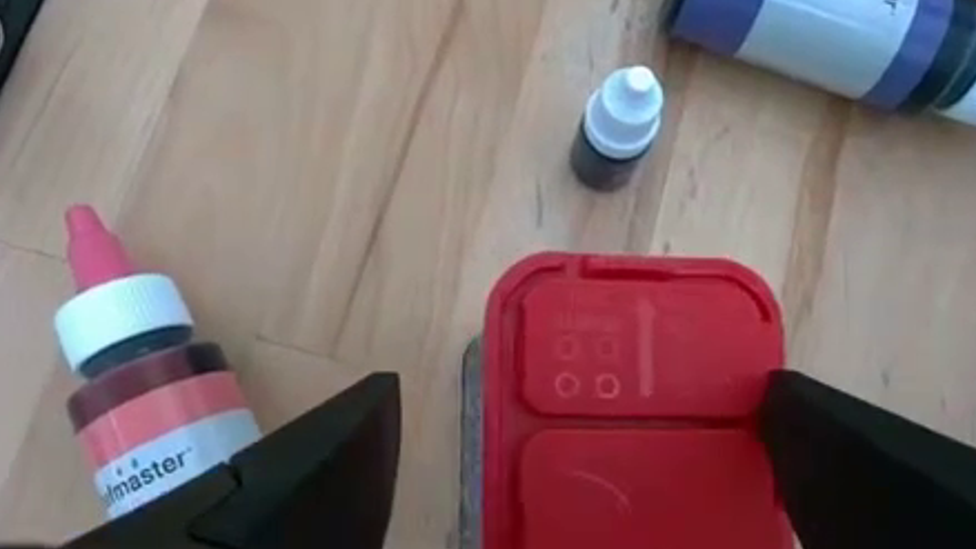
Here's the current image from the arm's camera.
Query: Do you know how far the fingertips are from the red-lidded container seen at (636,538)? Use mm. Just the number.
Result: 22
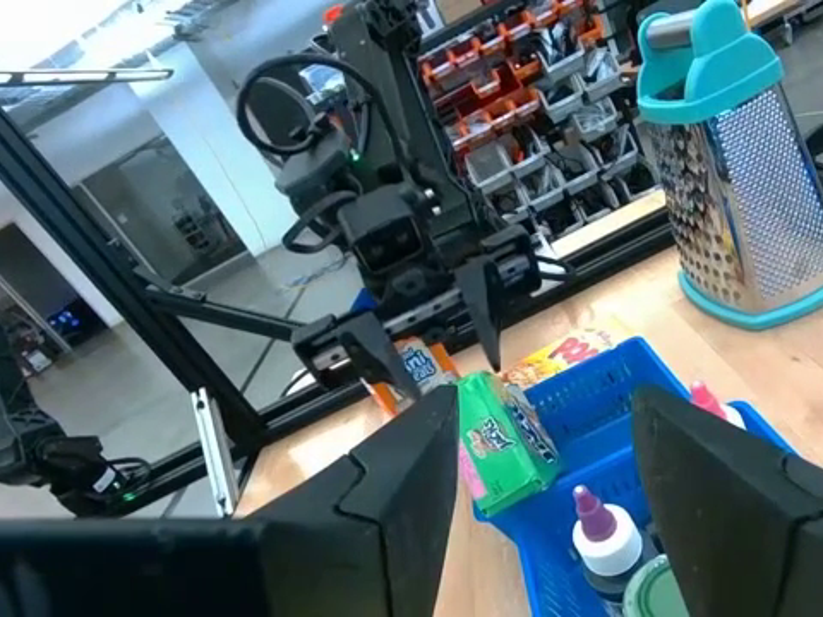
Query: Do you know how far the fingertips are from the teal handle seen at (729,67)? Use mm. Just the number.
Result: 361
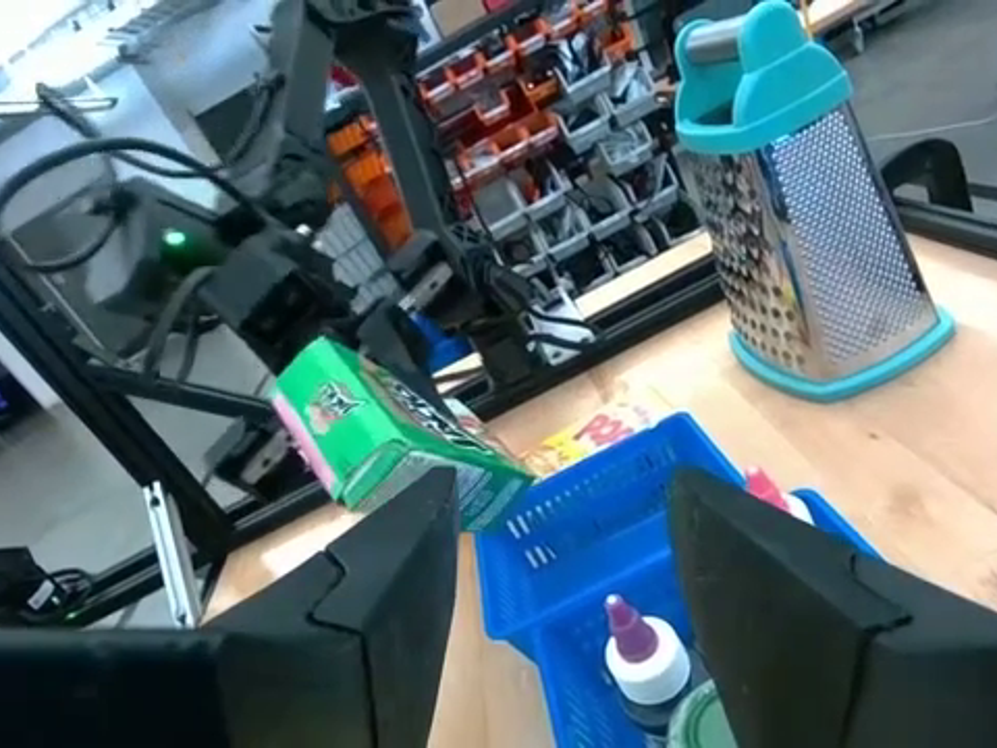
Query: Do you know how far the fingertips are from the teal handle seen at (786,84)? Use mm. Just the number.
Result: 362
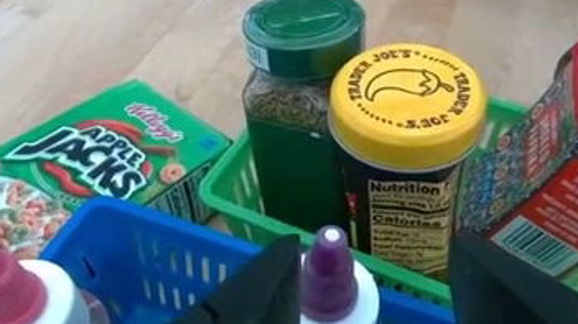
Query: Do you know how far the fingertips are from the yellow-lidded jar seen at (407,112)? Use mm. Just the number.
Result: 59
